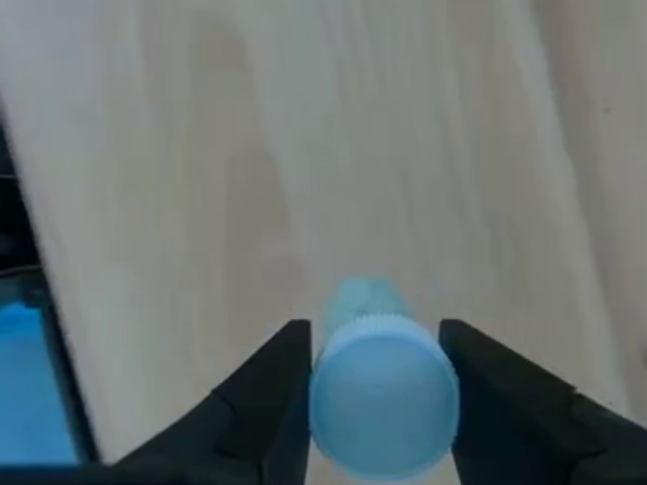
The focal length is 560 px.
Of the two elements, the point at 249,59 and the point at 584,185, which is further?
the point at 584,185

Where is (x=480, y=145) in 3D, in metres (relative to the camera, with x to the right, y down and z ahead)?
(0.050, -0.031, 0.177)

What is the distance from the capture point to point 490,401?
80 millimetres

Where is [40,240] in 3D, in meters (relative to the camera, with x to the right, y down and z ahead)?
(-0.113, -0.001, 0.222)

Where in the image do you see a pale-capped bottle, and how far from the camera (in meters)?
[380,387], 0.087 meters

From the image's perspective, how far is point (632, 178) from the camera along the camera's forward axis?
20.8 centimetres

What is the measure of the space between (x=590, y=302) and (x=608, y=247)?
0.05 metres

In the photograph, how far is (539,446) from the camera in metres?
0.07

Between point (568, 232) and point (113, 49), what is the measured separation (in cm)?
17.1

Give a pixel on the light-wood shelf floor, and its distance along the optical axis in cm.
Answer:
[301,142], 19.1 cm

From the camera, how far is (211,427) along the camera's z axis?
0.205 feet

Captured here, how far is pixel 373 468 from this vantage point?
0.09 metres

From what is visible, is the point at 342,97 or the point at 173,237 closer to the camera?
the point at 342,97

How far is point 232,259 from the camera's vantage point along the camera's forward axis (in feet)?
0.67

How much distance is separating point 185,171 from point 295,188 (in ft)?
0.14

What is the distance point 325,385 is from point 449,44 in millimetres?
129

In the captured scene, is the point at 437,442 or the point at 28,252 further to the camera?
the point at 28,252

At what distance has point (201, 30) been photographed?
0.639 ft

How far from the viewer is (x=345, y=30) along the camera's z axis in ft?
0.60
